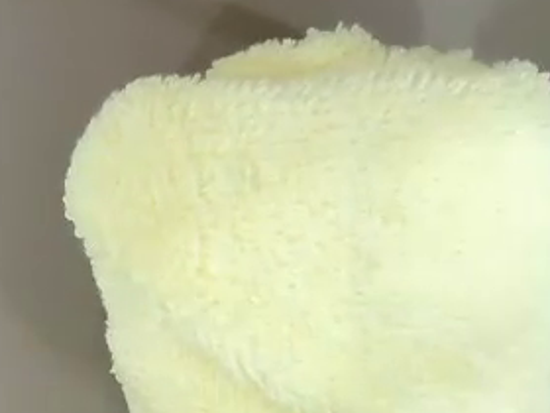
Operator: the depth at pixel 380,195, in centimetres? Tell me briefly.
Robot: From the viewpoint of this photo, pixel 380,195 is 8.7 cm away.
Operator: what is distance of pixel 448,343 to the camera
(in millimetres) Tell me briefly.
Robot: In this image, the depth of pixel 448,343 is roughly 91 mm.
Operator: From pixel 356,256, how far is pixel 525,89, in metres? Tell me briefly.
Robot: A string stretched from pixel 356,256 to pixel 525,89 would measure 0.032 m.
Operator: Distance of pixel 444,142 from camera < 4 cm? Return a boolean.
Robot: false
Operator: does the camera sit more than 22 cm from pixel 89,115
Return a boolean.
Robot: false
